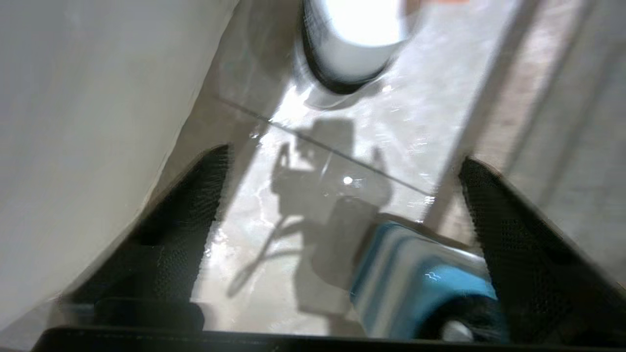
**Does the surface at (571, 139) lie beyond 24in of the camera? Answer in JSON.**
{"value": false}

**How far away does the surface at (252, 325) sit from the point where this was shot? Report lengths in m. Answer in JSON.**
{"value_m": 0.393}

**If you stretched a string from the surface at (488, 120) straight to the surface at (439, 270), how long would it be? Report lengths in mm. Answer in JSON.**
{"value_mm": 251}

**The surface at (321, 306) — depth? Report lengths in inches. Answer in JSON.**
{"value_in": 15.8}

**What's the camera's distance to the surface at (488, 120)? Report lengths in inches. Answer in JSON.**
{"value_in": 15.8}

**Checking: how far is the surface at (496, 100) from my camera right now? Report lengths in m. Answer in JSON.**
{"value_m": 0.401}

